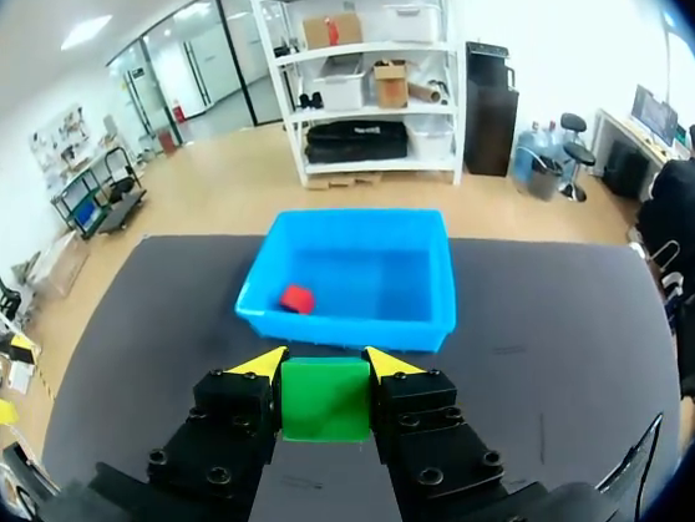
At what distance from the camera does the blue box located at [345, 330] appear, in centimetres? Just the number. 25.6
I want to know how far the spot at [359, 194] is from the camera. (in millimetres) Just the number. 1730
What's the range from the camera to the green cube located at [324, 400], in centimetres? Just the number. 8.8
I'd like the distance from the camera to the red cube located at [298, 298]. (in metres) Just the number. 0.315
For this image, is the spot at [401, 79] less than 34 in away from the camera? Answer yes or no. No.
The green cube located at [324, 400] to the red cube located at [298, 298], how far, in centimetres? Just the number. 23.3
